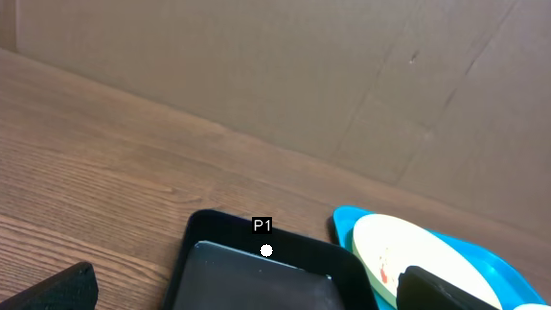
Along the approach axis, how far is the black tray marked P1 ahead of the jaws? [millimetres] 194 mm
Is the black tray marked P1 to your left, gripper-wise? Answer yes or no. no
